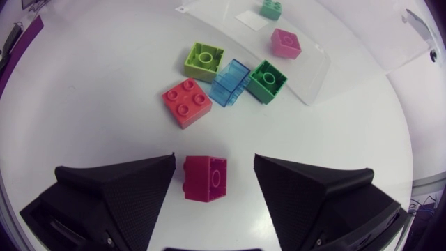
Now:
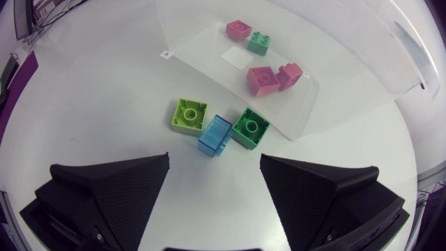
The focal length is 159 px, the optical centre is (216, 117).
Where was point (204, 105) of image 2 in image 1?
[221, 51]
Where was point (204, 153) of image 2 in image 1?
[215, 101]
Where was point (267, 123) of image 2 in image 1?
[285, 78]
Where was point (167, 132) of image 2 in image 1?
[178, 76]
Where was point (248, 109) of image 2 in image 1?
[266, 61]
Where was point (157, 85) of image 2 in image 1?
[170, 34]
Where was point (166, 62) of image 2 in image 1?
[180, 17]
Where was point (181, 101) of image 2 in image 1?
[197, 45]
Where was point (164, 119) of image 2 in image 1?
[175, 64]
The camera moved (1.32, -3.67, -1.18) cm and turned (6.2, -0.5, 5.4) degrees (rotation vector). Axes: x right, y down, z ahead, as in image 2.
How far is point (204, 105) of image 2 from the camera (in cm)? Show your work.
Match in image 1: (221, 51)
Lens distortion: too large to triangulate
Estimated depth ≈ 16.7 cm
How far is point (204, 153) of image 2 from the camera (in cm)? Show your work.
Match in image 1: (215, 101)
Lens distortion: small
With the camera's turn undone = (215, 101) rotated by (-6.2, 0.5, -5.4) degrees = (216, 118)
Parallax in y = 118 - 153 = -35 px
Pixels from centre = 118 - 117 = 1 px
Depth = (focal length * move down - pixels from centre * move ahead) / parallax = (159 * (-3.67) - 1 * (-1.18)) / (-35) = (-583.53 - (-1.18)) / (-35) = -582.35 / (-35) = 16.6 cm
